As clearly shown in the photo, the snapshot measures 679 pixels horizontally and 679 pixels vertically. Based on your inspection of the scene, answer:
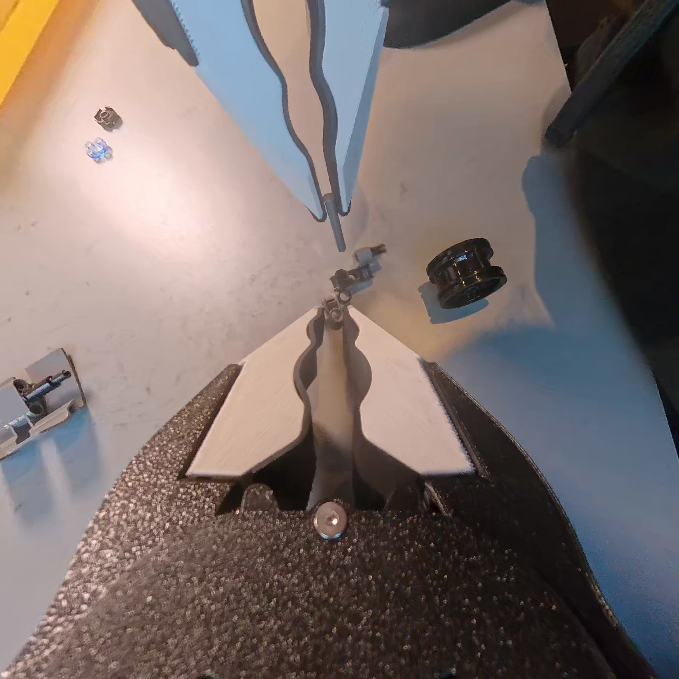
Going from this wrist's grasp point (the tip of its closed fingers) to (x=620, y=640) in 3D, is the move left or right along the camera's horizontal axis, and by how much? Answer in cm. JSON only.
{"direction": "right", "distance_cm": 4.2}

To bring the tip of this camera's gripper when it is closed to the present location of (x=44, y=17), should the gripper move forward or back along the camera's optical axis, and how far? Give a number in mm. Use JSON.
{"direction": "forward", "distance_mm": 101}

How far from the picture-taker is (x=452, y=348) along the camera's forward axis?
0.145 metres

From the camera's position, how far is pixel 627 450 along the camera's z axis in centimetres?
12.4

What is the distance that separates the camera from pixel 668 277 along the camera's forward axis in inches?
4.43

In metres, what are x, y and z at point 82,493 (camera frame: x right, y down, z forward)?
(-0.134, 0.081, 0.149)

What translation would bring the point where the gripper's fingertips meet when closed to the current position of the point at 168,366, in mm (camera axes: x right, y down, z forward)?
(-97, 30, 9)

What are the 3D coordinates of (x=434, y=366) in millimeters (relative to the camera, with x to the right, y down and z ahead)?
(32, 9, 96)

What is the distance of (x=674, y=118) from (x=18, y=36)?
443 mm

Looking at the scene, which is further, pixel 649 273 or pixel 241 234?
pixel 241 234

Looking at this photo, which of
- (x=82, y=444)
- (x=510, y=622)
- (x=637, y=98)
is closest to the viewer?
(x=510, y=622)

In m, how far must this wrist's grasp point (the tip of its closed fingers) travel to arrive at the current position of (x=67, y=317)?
0.172

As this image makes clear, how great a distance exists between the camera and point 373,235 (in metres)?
0.167

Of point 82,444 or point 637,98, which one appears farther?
point 82,444

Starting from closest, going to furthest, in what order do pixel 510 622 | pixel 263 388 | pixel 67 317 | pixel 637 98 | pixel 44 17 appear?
pixel 510 622, pixel 263 388, pixel 637 98, pixel 67 317, pixel 44 17

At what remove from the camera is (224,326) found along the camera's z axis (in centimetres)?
16.4

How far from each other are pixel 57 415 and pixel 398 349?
0.179 m

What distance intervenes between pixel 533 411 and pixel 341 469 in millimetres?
94

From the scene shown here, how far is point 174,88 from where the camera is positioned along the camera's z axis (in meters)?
0.218

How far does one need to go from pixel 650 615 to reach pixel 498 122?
0.249 m

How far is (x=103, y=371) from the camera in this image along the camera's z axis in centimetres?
16.6

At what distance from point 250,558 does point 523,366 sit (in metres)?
0.141

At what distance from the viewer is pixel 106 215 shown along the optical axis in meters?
0.195

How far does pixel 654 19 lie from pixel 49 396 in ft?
1.048

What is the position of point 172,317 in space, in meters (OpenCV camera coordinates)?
(-0.099, -0.013, 0.169)

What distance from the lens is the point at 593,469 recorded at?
0.407 ft

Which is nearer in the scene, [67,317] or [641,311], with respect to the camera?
[641,311]
